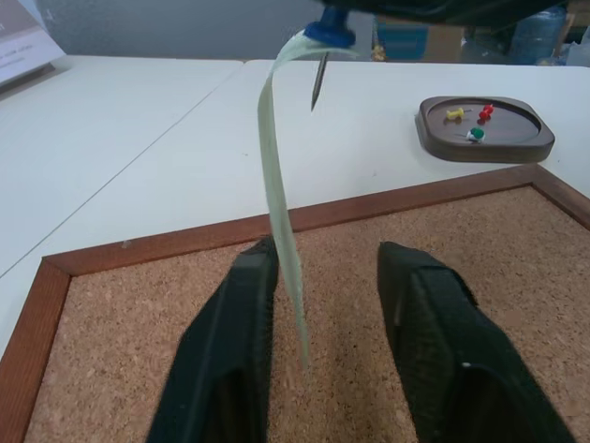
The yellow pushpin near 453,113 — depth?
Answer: 29.8 cm
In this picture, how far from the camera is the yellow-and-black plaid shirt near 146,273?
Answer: I'd need a view that shows the yellow-and-black plaid shirt, and this one doesn't.
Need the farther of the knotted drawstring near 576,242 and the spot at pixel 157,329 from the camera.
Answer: No knotted drawstring in view, so I can't say.
